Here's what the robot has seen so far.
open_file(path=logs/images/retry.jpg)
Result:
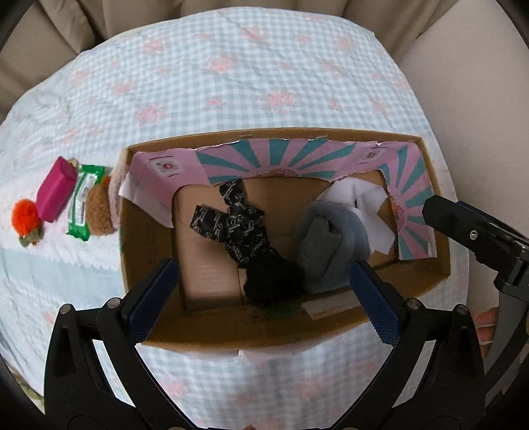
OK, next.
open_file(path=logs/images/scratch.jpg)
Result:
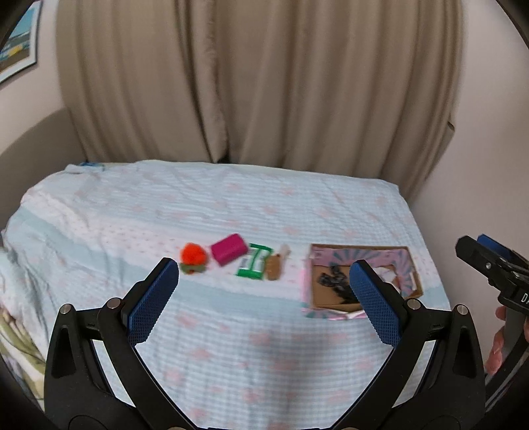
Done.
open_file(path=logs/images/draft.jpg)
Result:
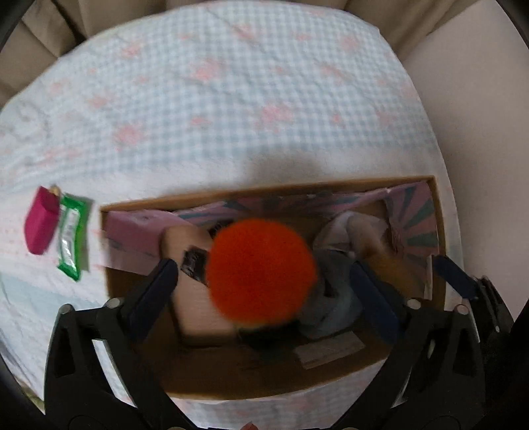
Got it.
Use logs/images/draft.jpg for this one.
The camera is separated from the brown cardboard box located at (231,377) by 0.128m.
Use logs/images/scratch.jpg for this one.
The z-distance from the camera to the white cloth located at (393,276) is 0.512m.
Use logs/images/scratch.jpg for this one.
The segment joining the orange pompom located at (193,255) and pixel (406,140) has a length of 1.024m.
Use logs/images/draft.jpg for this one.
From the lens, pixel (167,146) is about 0.223m away.
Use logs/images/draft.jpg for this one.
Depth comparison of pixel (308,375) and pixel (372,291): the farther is pixel (308,375).
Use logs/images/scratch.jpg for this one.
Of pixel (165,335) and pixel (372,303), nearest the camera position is pixel (372,303).
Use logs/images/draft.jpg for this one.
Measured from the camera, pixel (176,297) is 0.194m away.
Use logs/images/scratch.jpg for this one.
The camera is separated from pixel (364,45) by 0.515m.
